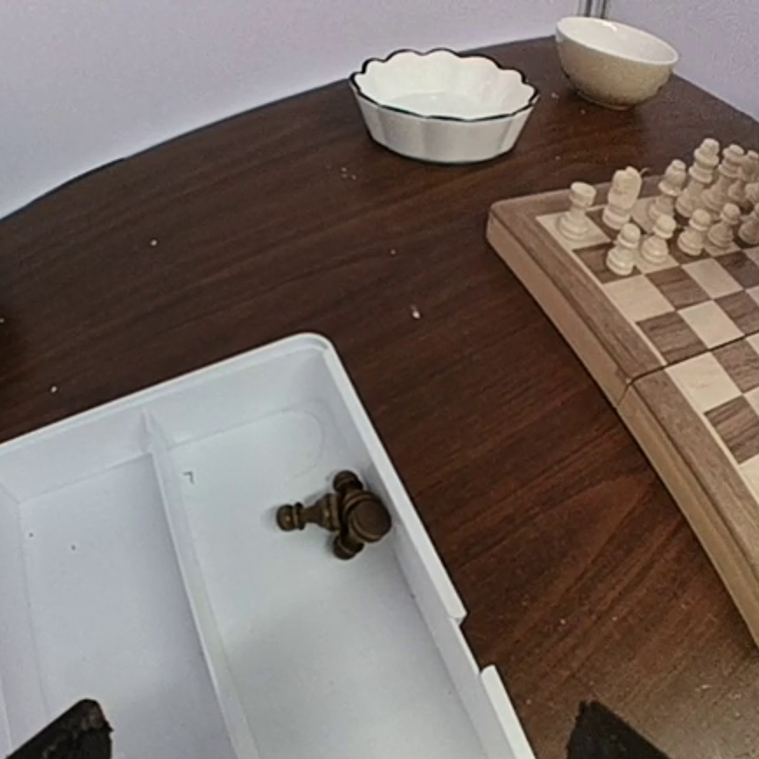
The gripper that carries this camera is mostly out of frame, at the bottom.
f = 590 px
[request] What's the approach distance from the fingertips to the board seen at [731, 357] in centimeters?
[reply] 18.3
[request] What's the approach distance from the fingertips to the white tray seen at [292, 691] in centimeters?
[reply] 8.4
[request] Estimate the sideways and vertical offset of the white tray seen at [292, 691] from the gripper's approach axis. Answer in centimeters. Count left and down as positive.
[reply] (1.7, 8.4)
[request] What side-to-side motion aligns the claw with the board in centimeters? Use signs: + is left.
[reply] -19.8
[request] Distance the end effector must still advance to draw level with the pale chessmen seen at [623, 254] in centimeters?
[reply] 23.2
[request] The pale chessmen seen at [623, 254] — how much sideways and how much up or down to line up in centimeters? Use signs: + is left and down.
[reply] (-15.1, -6.1)
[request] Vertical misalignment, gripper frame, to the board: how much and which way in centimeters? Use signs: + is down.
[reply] -2.1
